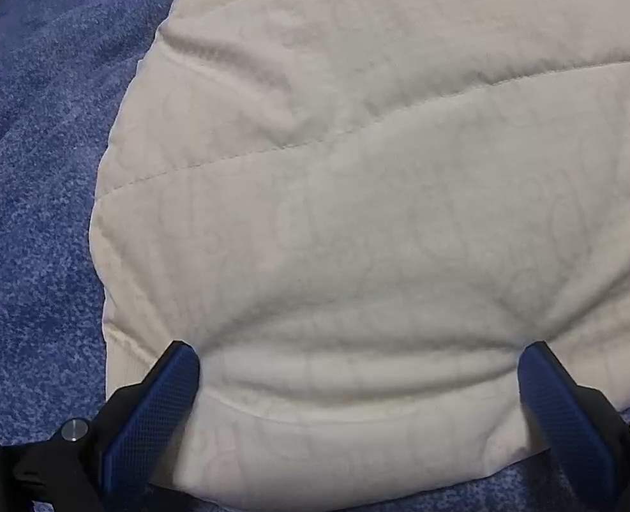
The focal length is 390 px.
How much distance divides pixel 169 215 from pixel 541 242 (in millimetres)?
115

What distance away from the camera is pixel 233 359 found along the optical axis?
0.108 meters

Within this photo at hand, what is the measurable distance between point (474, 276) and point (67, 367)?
13.3 cm

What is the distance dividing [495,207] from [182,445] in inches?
4.43

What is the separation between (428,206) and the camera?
0.342ft

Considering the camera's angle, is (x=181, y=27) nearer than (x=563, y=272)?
No

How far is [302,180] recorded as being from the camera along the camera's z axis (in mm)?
116

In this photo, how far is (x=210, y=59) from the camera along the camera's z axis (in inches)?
5.97

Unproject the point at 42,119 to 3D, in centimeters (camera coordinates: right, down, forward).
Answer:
(-18.4, -8.7, 20.3)

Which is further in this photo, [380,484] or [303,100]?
[303,100]

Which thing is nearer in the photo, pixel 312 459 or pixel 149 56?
pixel 312 459

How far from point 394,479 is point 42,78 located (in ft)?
1.074

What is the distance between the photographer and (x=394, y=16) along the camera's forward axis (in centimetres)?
12.9

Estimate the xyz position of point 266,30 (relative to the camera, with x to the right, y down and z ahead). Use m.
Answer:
(-0.023, -0.095, 0.146)

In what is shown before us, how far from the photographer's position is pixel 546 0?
0.378ft

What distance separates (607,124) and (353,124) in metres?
0.087

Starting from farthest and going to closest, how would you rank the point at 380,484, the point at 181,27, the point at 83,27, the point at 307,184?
1. the point at 83,27
2. the point at 181,27
3. the point at 307,184
4. the point at 380,484

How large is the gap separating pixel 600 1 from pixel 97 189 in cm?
22.8

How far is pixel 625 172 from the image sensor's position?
0.095 meters

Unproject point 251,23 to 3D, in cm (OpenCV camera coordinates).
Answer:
(-3.1, -10.2, 15.2)

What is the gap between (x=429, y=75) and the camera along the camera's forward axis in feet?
0.387

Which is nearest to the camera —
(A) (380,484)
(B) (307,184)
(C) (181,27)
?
(A) (380,484)

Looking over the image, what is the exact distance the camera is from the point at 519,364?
0.095 metres
